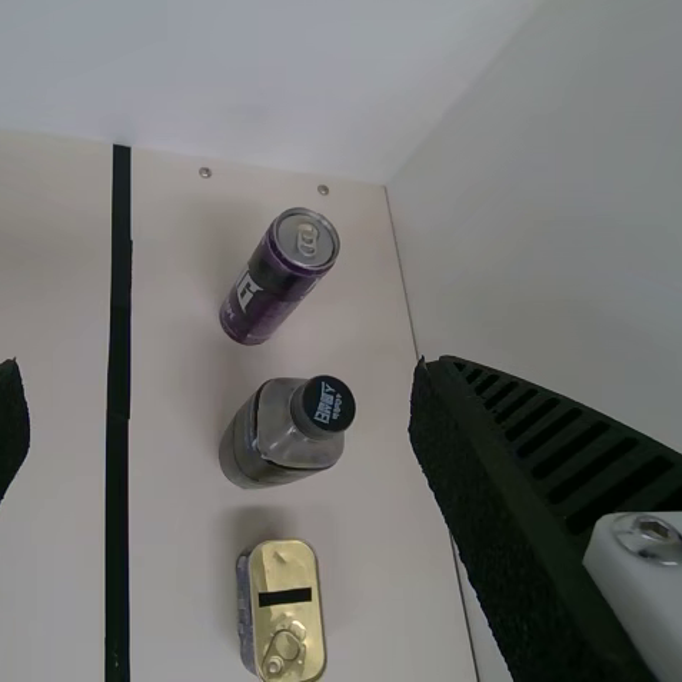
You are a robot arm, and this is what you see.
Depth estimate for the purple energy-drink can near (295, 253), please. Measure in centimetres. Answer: 41.8
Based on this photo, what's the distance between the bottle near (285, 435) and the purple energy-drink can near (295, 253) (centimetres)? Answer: 13.4
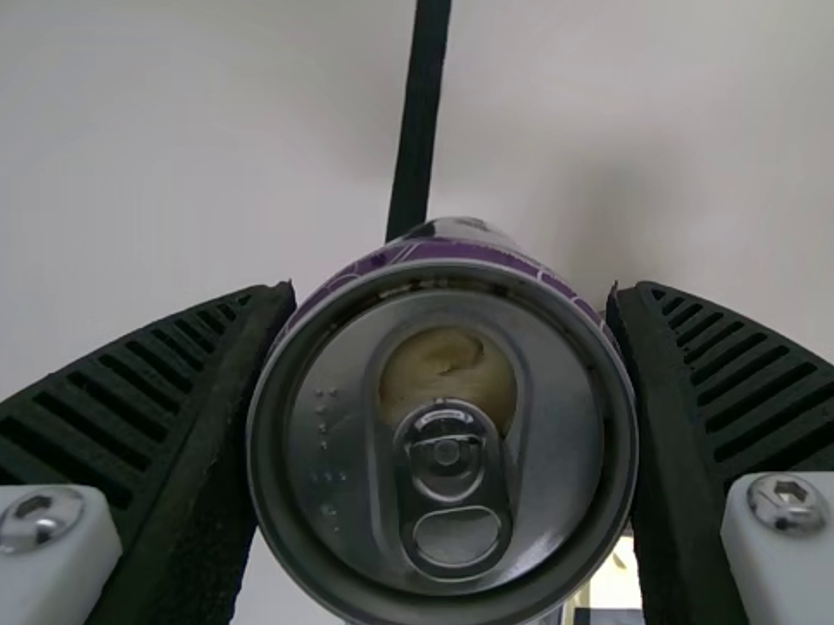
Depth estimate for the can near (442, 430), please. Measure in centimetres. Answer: 9.2
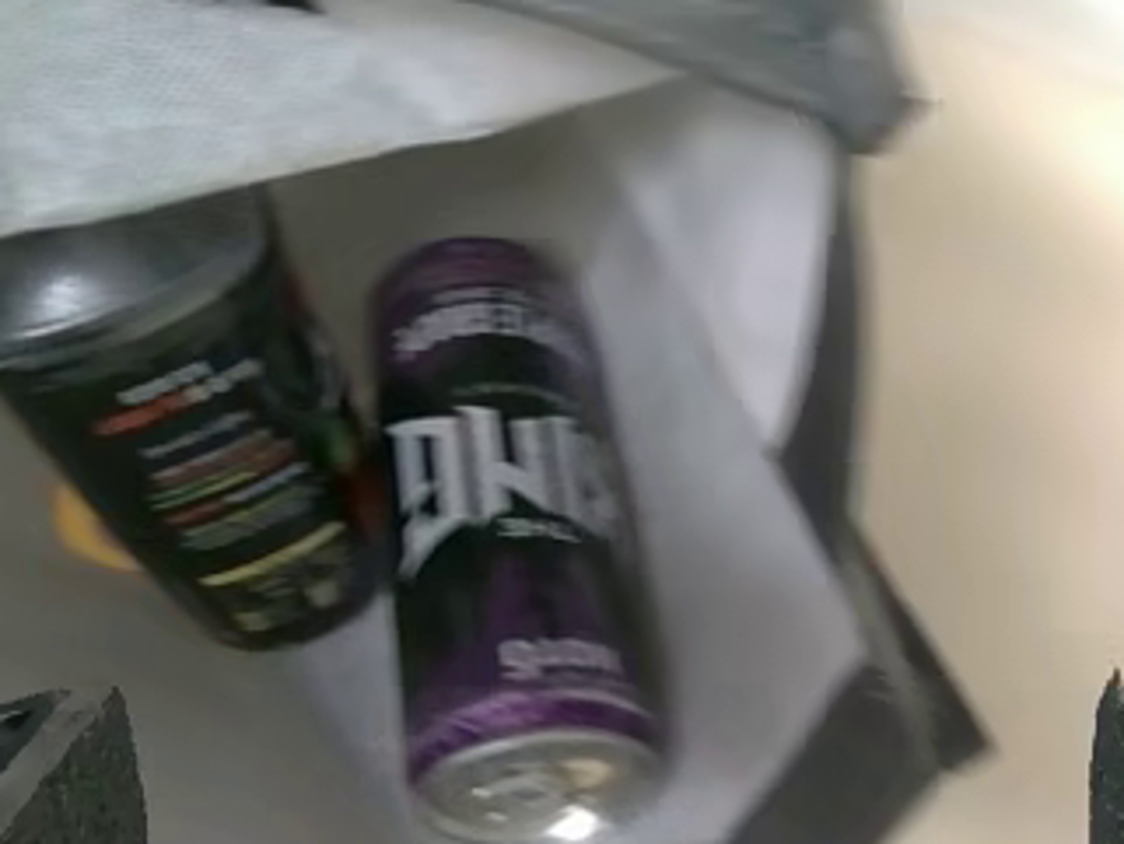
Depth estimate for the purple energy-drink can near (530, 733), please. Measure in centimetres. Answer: 28.1
